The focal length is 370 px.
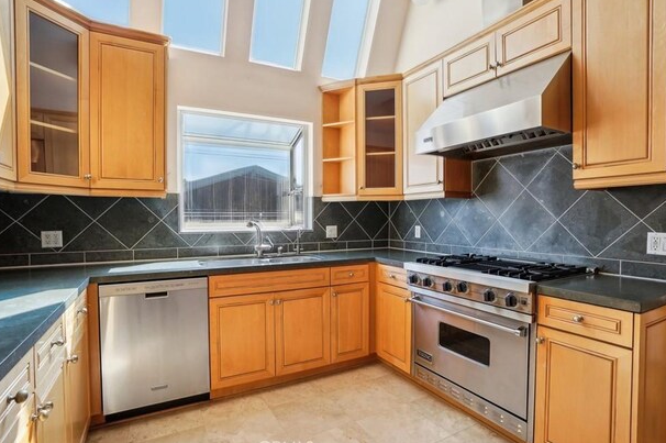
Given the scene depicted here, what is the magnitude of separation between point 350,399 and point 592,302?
163 centimetres

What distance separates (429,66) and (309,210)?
1.58m

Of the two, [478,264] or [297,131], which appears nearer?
[478,264]

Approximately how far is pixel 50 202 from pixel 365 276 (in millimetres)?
2295

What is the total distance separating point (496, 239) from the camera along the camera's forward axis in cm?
275

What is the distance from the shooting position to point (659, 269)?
1.88 m

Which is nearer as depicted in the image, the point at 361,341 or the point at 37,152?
the point at 37,152

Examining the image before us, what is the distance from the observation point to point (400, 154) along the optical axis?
3.13 metres

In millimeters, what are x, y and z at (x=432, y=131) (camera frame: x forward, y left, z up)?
(2456, -660, 596)

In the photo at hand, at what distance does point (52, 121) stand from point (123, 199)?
719 millimetres

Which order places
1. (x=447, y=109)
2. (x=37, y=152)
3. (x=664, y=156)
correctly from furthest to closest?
(x=447, y=109) → (x=37, y=152) → (x=664, y=156)

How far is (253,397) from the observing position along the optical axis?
258 centimetres

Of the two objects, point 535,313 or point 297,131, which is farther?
point 297,131

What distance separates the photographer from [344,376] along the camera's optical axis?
114 inches

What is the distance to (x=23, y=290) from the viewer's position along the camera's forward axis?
1793mm

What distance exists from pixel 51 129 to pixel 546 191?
3.04m

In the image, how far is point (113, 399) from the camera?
2.22 meters

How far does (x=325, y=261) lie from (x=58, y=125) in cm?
188

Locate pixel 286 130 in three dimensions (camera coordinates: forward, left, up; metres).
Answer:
(3.48, 0.43, 0.85)

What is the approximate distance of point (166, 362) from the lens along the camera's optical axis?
92.6 inches

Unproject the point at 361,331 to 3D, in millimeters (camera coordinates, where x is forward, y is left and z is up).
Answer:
(3002, -229, -889)

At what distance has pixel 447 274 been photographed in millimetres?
2300

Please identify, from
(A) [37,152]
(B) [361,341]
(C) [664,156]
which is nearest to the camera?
(C) [664,156]
